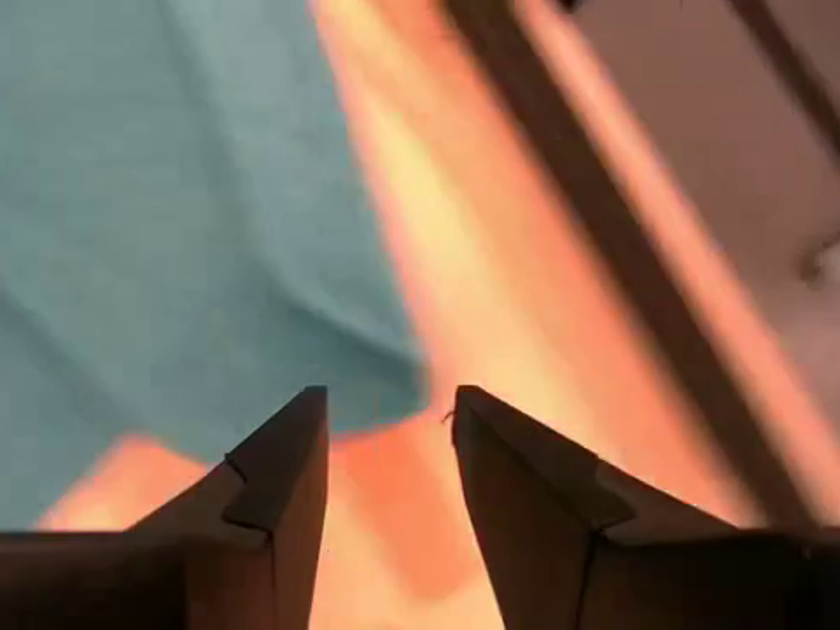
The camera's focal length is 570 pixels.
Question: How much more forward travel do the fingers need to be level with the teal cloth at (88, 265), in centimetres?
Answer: 12.3 cm

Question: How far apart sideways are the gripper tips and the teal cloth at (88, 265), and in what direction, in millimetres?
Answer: left: 112 mm

